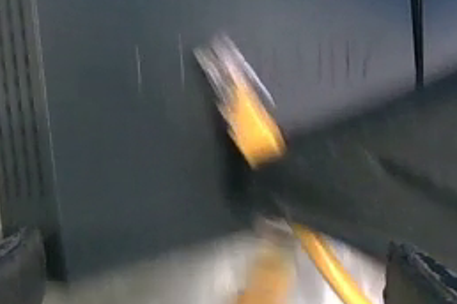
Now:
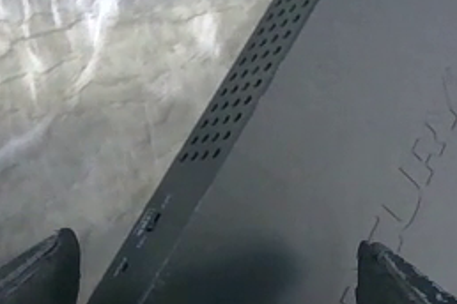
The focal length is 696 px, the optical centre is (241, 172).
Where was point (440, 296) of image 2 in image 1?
on the gripper
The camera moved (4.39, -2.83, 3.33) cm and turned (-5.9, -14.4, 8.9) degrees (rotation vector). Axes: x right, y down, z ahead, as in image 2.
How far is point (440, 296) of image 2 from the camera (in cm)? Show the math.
Match in image 1: it moves with the camera, so can't triangulate
Depth ≈ 10.9 cm
